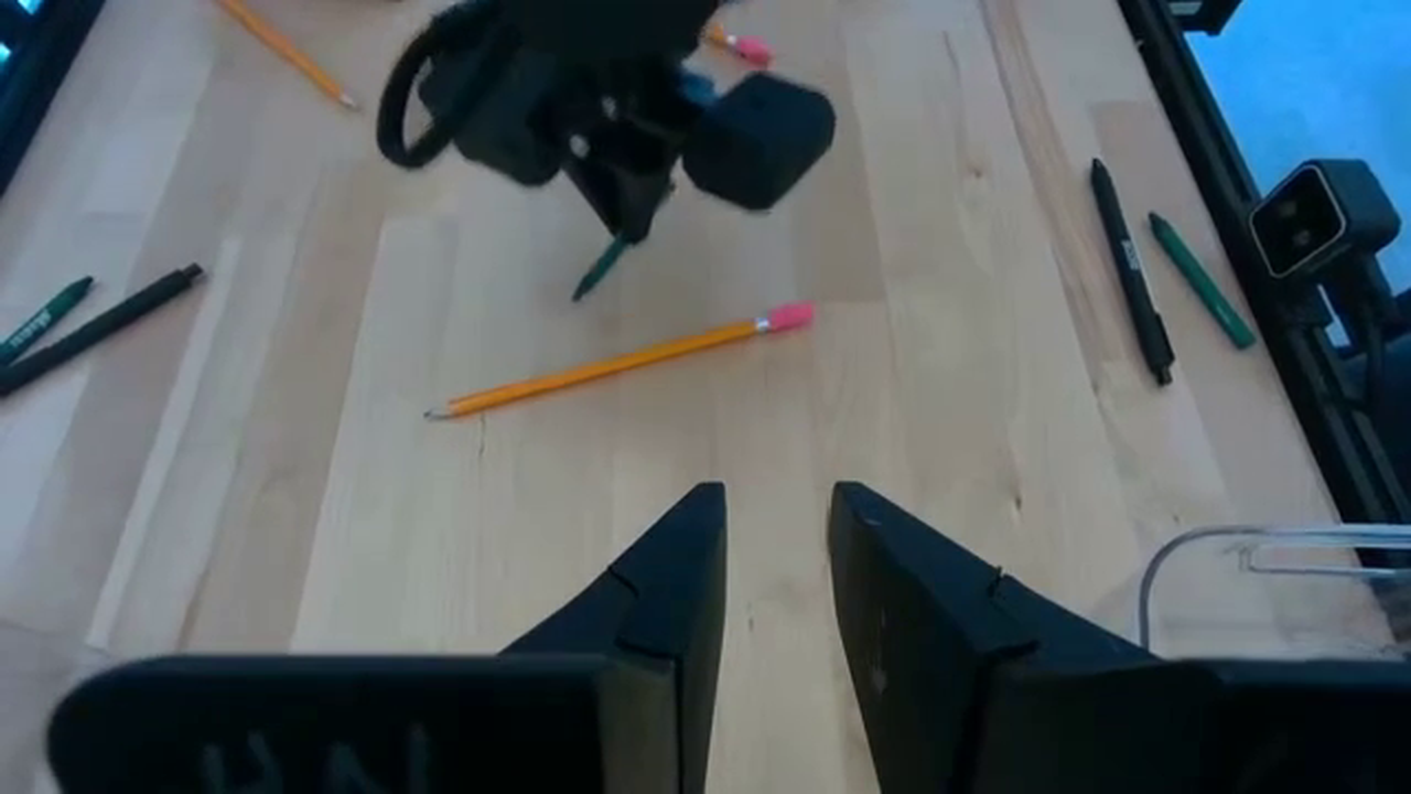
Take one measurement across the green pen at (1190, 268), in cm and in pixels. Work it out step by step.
Physical span ≈ 8.8 cm
Opposite edges: (1149, 214), (1248, 344)
Span in the image = √((1248 - 1149)² + (344 - 214)²) = 163 px
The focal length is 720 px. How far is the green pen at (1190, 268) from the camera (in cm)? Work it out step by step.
Depth = focal length · physical span / span in the image = 720 · 8.8 / 163 = 38.9 cm
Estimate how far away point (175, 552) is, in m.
0.333
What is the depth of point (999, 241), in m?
0.395
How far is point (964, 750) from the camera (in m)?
0.061
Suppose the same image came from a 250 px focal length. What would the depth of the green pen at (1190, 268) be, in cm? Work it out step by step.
Depth = focal length · physical span / span in the image = 250 · 8.8 / 163 = 13.5 cm
